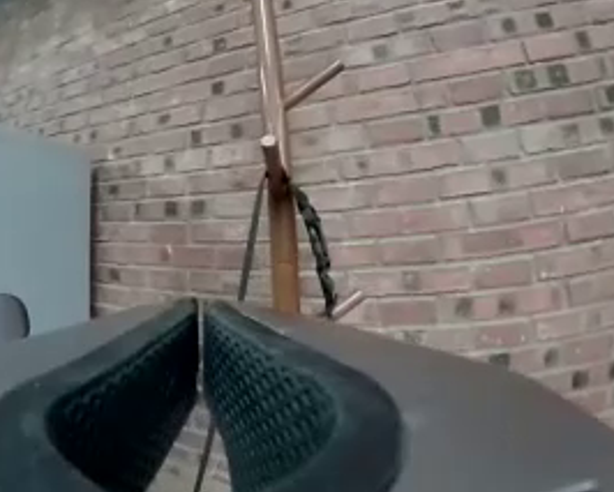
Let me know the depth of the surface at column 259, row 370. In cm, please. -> Approximately 10 centimeters
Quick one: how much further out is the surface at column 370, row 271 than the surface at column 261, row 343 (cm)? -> Approximately 64 centimeters
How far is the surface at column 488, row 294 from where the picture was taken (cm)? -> Approximately 70 centimeters
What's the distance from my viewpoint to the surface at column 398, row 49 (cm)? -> Approximately 68 centimeters
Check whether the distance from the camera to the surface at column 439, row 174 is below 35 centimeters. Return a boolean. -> False
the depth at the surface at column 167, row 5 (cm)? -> Approximately 78 centimeters
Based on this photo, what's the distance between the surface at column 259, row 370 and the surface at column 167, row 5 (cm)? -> Approximately 106 centimeters
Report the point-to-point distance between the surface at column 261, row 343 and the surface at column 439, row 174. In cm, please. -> Approximately 67 centimeters
